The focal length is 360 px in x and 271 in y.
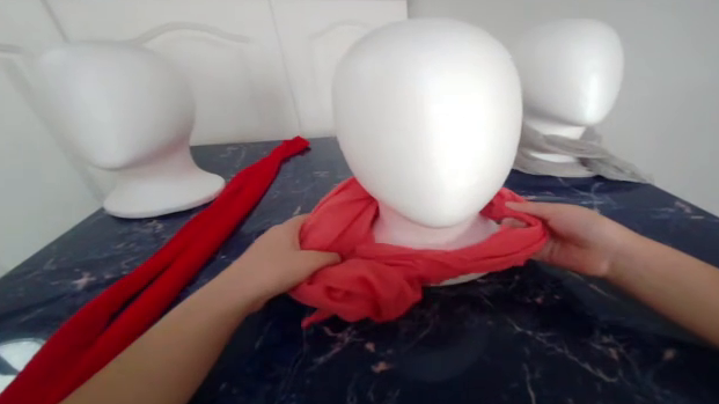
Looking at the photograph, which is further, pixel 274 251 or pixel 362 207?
pixel 362 207

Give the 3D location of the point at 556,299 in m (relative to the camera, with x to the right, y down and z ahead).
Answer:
(0.171, 0.112, 0.306)

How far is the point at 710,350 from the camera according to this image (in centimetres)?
24.3

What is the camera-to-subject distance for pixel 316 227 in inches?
13.31

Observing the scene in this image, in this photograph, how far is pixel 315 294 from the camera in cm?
29.4

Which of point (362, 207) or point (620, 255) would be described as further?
point (362, 207)

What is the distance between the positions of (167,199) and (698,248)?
2.099 ft

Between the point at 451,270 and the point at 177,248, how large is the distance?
0.988 ft

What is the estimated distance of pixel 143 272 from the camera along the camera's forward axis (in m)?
0.391

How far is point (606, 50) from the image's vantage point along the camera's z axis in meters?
0.453

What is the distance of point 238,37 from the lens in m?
0.808

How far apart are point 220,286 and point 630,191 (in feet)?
1.752

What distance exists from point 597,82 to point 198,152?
797 millimetres

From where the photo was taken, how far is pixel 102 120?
17.17 inches

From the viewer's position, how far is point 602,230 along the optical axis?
0.260 meters

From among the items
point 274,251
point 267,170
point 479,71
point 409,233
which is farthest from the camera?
point 267,170

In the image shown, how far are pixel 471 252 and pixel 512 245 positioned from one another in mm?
36

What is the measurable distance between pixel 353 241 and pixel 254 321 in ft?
0.385

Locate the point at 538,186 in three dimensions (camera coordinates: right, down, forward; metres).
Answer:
(0.272, -0.031, 0.528)

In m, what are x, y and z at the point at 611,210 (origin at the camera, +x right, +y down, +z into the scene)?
(0.317, 0.014, 0.431)

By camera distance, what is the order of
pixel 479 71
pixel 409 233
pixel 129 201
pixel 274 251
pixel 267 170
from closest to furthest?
pixel 479 71
pixel 274 251
pixel 409 233
pixel 129 201
pixel 267 170

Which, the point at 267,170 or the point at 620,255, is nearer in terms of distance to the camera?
the point at 620,255

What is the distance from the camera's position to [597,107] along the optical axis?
48.5 cm
